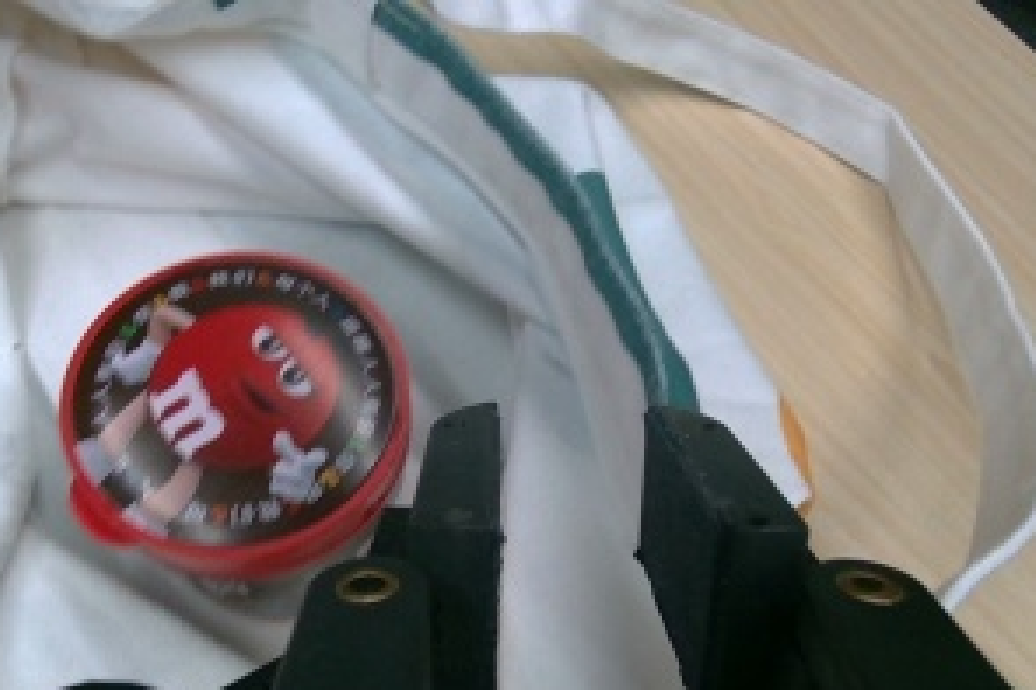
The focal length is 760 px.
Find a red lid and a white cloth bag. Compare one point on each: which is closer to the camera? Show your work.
Red lid: pixel (236, 380), depth ≈ 14.2 cm
White cloth bag: pixel (50, 145), depth ≈ 22.6 cm
Depths: 14.2 < 22.6
Answer: red lid
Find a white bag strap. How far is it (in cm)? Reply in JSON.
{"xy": [659, 36], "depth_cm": 29.3}
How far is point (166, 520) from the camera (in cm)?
13.2
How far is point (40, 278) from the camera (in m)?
0.226
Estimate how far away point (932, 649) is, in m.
0.062
